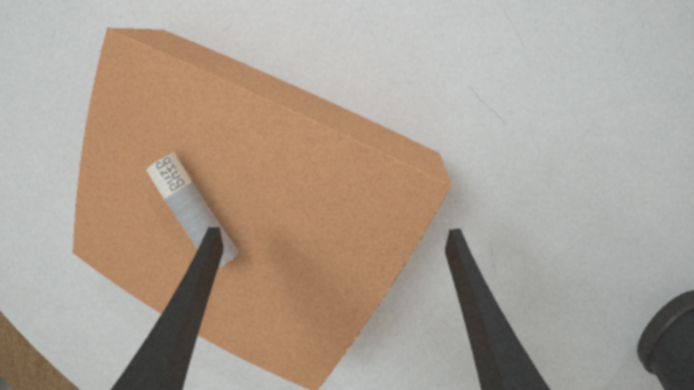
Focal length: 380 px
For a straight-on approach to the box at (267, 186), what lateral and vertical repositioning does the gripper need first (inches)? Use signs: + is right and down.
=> -1.4, -0.2
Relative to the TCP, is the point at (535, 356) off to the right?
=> yes
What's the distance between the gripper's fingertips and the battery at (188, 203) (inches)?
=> 3.1
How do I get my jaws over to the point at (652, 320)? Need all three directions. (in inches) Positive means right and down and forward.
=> +11.3, +5.0, +0.4
